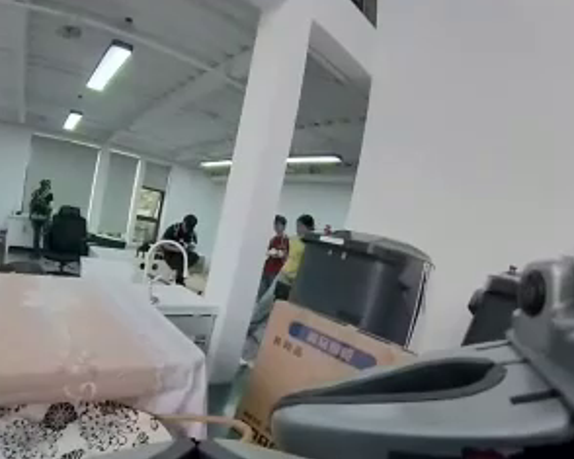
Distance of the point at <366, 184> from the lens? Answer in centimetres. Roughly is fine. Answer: 225
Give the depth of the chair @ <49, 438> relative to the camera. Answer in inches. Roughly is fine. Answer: 13
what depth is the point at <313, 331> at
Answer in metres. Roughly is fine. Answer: 1.18
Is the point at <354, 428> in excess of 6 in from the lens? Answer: no
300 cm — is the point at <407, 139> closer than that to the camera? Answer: yes
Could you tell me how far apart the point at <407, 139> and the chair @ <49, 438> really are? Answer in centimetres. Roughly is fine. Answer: 239
